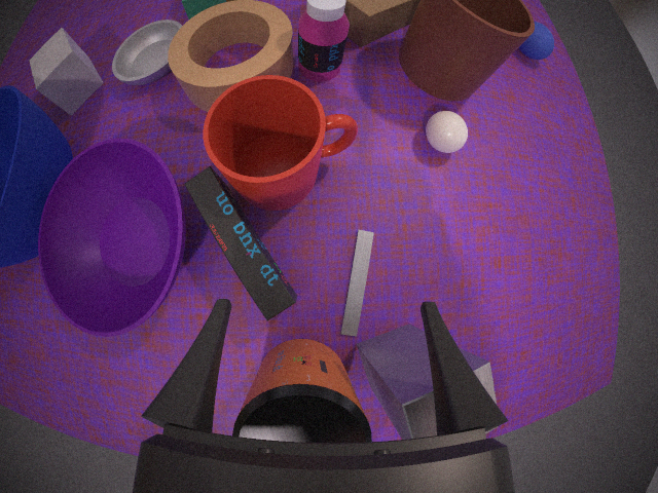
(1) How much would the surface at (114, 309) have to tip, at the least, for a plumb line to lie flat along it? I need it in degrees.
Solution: 35°
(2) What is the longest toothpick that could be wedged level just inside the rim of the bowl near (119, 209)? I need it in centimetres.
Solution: 14.8 cm
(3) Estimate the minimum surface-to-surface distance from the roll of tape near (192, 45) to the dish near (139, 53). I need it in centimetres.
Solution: 0.4 cm
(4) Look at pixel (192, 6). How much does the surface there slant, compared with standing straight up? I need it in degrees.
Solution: 0°
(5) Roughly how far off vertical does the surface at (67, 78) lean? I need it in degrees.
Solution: 0°
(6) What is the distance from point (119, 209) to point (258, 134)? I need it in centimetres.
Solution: 15.1 cm
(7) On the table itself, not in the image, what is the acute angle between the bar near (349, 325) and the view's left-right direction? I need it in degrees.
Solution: 80°
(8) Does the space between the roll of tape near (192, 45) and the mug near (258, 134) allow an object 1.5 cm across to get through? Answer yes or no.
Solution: Yes
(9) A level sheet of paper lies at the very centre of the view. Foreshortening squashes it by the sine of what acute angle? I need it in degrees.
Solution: 83°
